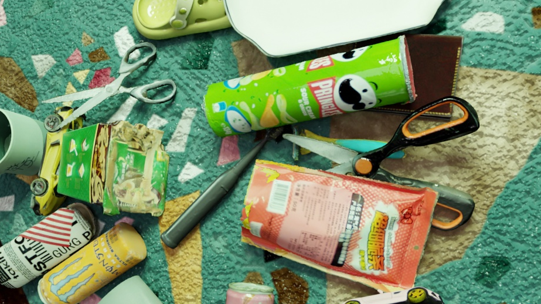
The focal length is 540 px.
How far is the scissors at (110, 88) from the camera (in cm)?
71.4
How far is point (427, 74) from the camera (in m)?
0.616
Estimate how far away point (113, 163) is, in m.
0.643
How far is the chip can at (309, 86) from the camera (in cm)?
62.1
